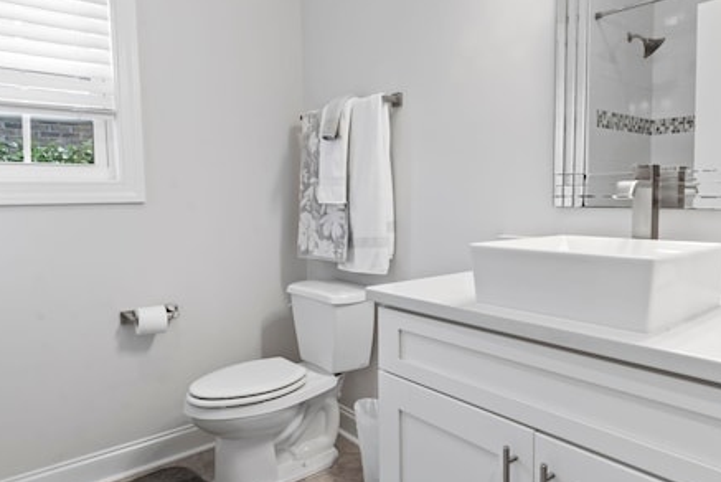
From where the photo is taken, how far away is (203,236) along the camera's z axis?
228 cm

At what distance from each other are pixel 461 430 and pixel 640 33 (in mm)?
1062

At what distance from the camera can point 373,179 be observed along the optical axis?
1.97 meters

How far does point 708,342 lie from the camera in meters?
0.79

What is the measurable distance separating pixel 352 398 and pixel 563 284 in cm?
157

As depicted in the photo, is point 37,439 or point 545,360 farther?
point 37,439

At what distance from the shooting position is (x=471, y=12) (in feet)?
5.51

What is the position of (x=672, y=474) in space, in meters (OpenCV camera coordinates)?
(0.47, 0.35, 0.78)

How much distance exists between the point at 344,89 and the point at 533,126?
0.97m

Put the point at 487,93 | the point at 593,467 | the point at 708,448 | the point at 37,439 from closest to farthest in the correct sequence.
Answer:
1. the point at 708,448
2. the point at 593,467
3. the point at 487,93
4. the point at 37,439

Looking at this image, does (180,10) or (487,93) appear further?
(180,10)

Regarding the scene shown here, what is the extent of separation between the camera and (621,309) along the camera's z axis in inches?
34.1

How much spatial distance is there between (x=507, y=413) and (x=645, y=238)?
21.4 inches

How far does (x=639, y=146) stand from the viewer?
4.31 ft

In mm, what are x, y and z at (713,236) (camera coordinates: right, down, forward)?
(816, -10, 1185)

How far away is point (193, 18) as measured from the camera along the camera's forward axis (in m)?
2.19

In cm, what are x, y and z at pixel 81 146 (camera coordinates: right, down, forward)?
(-107, -37, 208)

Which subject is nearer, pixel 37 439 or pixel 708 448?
pixel 708 448

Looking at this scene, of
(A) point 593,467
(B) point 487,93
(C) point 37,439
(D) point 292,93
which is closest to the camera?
(A) point 593,467

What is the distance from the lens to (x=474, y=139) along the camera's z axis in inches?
67.1

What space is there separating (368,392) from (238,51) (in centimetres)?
156

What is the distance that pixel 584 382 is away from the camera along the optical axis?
2.91ft

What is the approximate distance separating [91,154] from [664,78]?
1.97 metres
